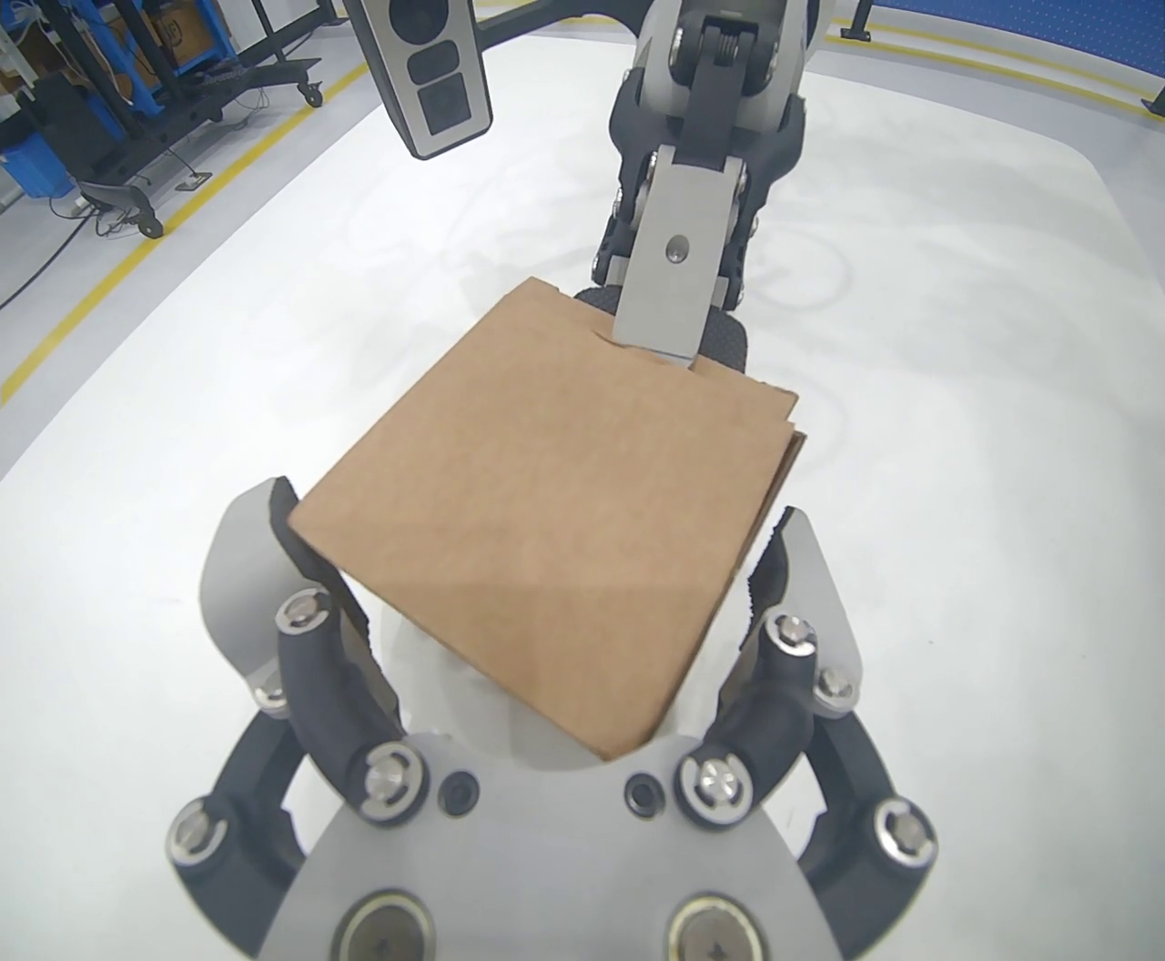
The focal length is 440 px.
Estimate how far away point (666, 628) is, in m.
0.083
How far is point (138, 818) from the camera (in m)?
0.127
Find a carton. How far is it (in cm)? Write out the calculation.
Position in the image: (547, 509)
Edge pixels: (419, 379), (724, 594)
Apparent span = sqrt((724 - 419)**2 + (594 - 379)**2) = 373 px
Actual span ~ 8.2 cm
Depth = focal length * actual span / apparent span = 440 * 8.2 / 373 = 9.7 cm
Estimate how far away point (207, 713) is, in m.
0.143
